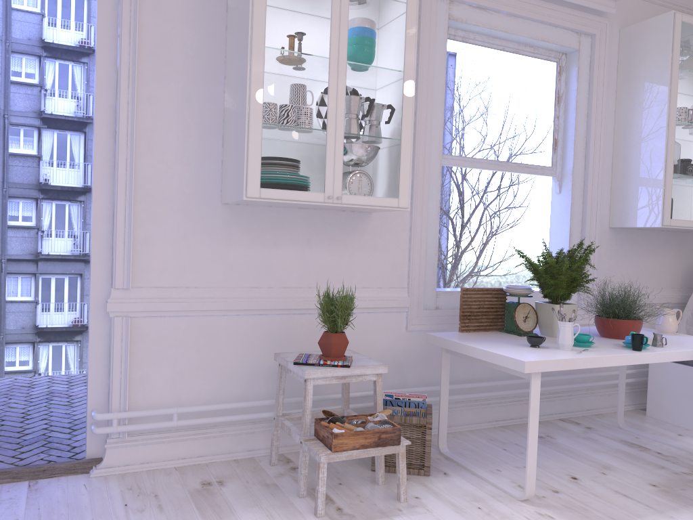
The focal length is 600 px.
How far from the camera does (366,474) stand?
2.78 meters

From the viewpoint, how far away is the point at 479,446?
10.6ft

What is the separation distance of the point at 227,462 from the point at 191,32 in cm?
203

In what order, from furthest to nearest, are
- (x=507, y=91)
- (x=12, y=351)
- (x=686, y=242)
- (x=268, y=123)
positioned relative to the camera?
(x=12, y=351) → (x=686, y=242) → (x=507, y=91) → (x=268, y=123)

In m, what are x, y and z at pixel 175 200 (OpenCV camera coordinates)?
(-0.80, -0.28, 2.80)

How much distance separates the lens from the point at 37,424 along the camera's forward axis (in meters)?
3.30

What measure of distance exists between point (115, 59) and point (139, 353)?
1.34m

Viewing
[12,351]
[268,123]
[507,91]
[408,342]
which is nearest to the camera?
[268,123]

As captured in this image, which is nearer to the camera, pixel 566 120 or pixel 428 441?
pixel 428 441

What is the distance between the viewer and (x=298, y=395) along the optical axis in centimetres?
311

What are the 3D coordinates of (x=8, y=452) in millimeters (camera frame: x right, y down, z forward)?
(-1622, 924, 2880)

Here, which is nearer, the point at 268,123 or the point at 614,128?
the point at 268,123

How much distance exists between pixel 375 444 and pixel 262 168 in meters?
1.24

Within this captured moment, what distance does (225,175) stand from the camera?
112 inches

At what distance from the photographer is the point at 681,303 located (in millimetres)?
4356

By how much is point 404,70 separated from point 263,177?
2.87ft

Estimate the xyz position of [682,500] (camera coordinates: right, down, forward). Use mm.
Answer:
(1471, 1053, 2627)

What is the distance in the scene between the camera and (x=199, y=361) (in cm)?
288

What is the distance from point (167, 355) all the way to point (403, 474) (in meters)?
1.21

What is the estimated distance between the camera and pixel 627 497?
263cm

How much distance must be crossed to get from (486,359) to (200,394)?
1358 millimetres

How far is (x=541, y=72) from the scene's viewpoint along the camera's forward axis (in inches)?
154

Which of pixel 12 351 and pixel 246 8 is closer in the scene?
pixel 246 8
